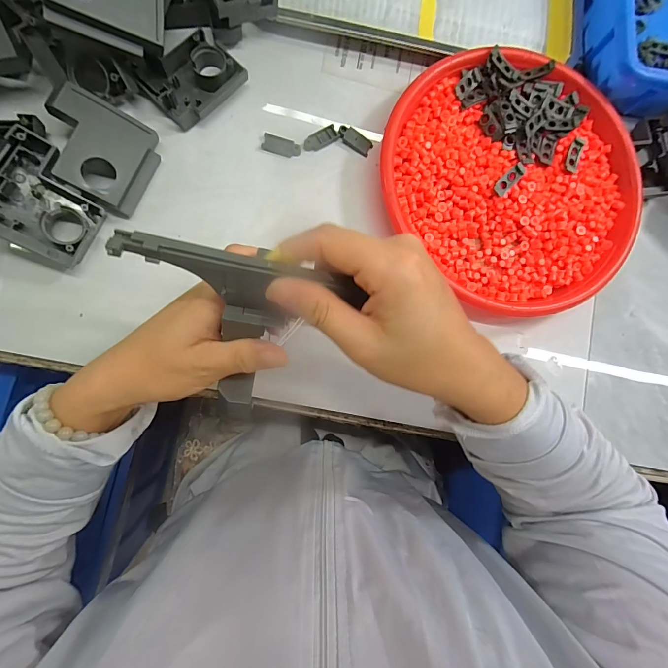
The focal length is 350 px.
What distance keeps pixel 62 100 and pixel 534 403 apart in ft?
1.304

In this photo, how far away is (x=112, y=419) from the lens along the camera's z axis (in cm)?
22.3

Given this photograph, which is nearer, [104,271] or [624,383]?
[104,271]

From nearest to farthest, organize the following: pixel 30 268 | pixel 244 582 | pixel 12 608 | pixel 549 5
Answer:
pixel 244 582, pixel 12 608, pixel 30 268, pixel 549 5

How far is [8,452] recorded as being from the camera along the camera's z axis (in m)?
0.207

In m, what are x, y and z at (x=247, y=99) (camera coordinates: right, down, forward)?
(-0.081, -0.220, 0.329)

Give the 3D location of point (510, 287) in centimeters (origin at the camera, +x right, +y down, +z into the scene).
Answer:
(16.8, -4.4, 33.4)

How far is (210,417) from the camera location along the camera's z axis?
447 mm

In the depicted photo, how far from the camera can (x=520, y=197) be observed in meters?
0.337

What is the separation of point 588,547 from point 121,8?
489 millimetres

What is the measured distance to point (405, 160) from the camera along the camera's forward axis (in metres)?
0.325

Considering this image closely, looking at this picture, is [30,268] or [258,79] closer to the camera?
[30,268]

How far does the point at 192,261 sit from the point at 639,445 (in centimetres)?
44.4

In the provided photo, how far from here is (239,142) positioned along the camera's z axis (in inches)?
12.94

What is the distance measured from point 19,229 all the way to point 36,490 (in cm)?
20.0

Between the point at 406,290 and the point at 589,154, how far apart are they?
0.342 meters

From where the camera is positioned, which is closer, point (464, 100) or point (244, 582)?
point (244, 582)

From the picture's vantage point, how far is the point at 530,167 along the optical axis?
1.123ft

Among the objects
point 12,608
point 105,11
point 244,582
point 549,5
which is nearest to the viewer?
point 244,582

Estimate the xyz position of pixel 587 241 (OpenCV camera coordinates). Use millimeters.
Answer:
(246, -90, 340)

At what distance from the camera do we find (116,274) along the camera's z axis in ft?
1.004

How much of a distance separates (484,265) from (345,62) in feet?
0.804

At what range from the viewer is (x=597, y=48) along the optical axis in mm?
359
